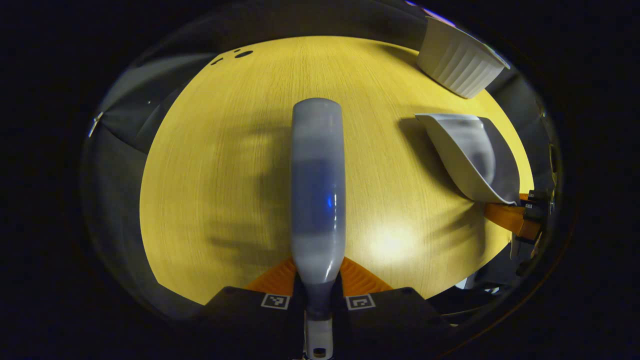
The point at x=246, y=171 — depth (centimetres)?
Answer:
14.6 cm.
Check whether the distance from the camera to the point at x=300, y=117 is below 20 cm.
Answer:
Yes.
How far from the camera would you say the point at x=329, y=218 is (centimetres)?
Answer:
9.7 cm.
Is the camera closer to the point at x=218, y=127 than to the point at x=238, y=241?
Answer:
No.
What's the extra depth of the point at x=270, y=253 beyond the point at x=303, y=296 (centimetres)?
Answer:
5.6 cm.
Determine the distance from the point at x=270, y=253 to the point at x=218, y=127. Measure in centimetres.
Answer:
16.9 cm.
